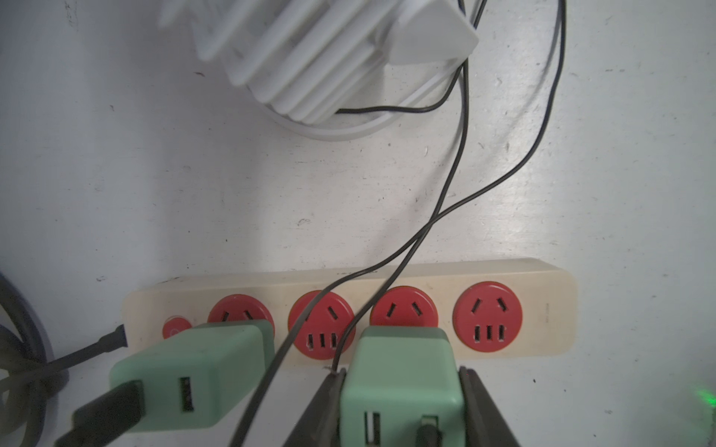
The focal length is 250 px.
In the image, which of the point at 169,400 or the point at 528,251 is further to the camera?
the point at 528,251

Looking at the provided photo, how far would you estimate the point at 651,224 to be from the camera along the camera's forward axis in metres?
0.154

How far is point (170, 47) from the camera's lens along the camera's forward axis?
0.147 metres

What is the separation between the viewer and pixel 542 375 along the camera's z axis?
6.64 inches

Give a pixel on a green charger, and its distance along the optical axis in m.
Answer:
[403, 356], 0.094 m

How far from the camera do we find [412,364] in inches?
3.50

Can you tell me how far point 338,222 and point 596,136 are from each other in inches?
6.31

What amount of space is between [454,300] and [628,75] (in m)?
0.157

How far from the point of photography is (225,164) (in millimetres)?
155

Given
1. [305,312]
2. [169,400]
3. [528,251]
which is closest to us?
[169,400]

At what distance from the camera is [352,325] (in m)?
0.134

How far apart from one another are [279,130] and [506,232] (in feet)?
0.495

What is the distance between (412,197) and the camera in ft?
0.507

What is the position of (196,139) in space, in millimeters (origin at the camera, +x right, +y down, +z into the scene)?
(-108, -54, 153)

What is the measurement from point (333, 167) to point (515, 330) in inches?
5.25

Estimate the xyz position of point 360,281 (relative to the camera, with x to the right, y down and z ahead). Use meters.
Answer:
(-0.007, 0.024, 0.135)

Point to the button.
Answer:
[174,328]

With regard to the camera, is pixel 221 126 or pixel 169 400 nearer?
pixel 169 400

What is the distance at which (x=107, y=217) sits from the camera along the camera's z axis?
16.1cm
